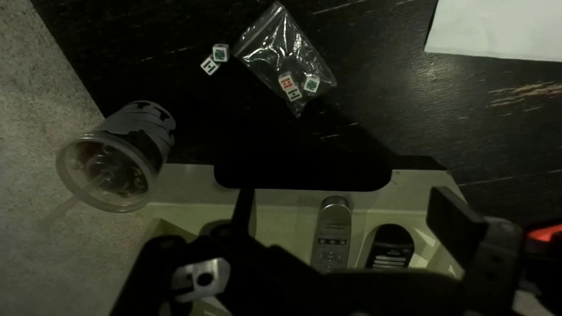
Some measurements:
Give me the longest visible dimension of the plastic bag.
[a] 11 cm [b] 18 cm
a
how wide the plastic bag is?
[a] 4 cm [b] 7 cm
b
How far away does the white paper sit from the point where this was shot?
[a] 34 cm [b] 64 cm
a
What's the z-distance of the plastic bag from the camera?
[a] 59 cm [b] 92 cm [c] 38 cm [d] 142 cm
c
